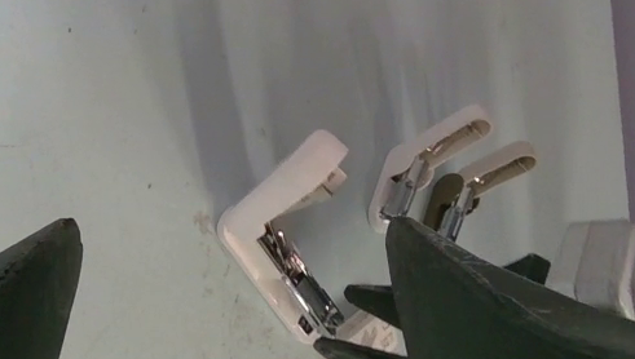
Depth-wise, which is further back, the spot at (x=466, y=4) or the spot at (x=203, y=317)?

The spot at (x=466, y=4).

Is the spot at (x=8, y=326) in excess of 8cm from the lens?

Yep.

How far from the camera would you say the spot at (x=502, y=158) is in centimetres?

44.2cm.

The spot at (x=42, y=101): more than 18cm from the lens or not?

Yep.

How far is the spot at (x=466, y=4) to the spot at (x=42, y=101) in centimetres?

39.2cm.

